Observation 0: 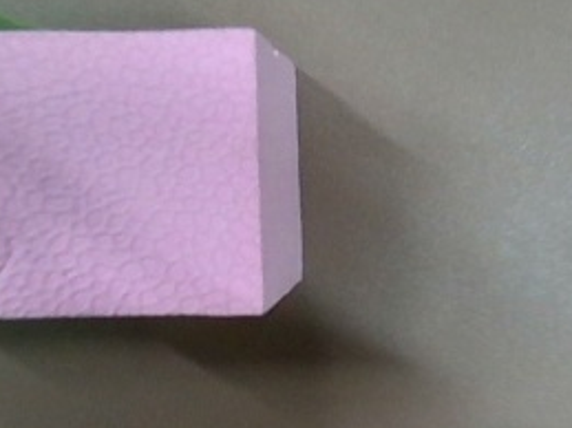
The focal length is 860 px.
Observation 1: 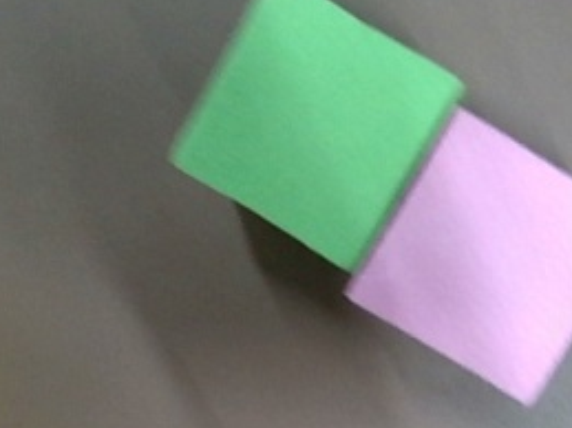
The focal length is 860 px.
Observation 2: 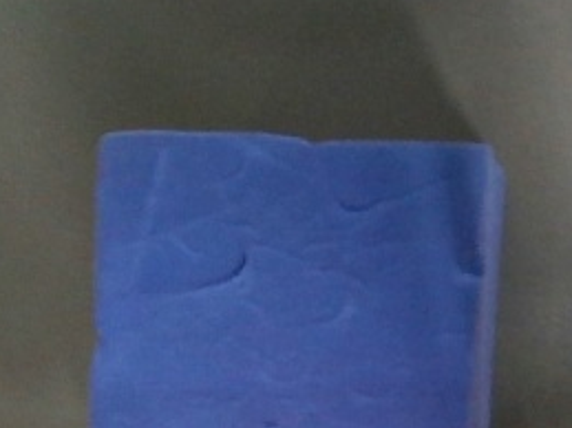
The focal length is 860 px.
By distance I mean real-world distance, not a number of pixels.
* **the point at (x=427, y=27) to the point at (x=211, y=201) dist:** 8cm
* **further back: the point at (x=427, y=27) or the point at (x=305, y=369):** The point at (x=427, y=27)
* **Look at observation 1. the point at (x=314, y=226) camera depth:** 24cm
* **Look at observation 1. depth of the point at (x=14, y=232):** 31cm
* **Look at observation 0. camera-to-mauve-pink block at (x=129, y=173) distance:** 19cm
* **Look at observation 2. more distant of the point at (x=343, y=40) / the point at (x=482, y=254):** The point at (x=343, y=40)
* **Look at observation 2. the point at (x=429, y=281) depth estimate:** 12cm
